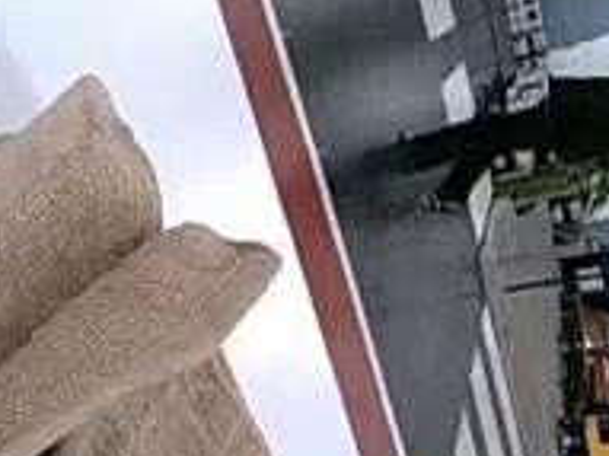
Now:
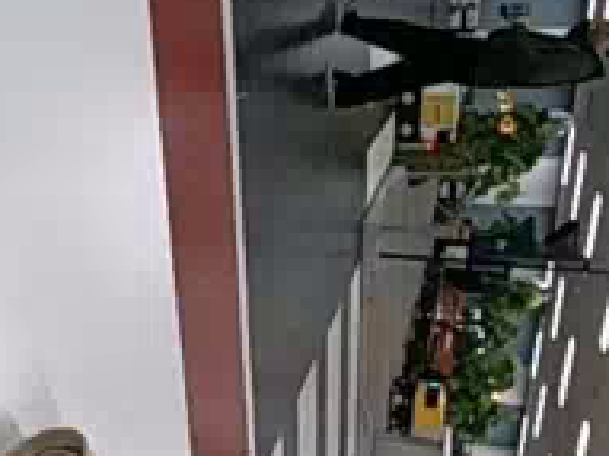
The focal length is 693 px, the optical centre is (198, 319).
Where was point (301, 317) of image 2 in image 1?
[437, 366]
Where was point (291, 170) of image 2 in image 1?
[390, 218]
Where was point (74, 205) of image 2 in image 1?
[151, 93]
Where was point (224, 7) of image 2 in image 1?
[286, 75]
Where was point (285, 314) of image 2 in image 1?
[419, 364]
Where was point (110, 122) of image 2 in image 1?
[172, 15]
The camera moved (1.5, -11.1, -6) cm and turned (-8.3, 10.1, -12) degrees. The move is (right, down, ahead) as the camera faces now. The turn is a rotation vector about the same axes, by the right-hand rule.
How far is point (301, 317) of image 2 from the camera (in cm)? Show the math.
Match in image 1: (437, 366)
Lens distortion: small
Without the rotation = (437, 366) rotated by (8.3, -10.1, 12) degrees = (303, 300)
Disparity in y = 300 - 317 = -17 px
Pixels from centre = 300 - 319 = -19 px
Depth = (focal length * move down - pixels from centre * move ahead) / disparity = (693 * (-11.1) - (-19) * (-6)) / (-17) = (-7692.3 - 114) / (-17) = -7806.3 / (-17) = 459.2 cm
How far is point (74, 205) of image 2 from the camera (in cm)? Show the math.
Match in image 1: (151, 93)
Lens distortion: small
Without the rotation = (151, 93) rotated by (8.3, -10.1, 12) degrees = (83, -49)
Disparity in y = -49 - 205 = -254 px
Pixels from centre = -49 - 319 = -368 px
Depth = (focal length * move down - pixels from centre * move ahead) / disparity = (693 * (-11.1) - (-368) * (-6)) / (-254) = (-7692.3 - 2208) / (-254) = -9900.3 / (-254) = 39.0 cm
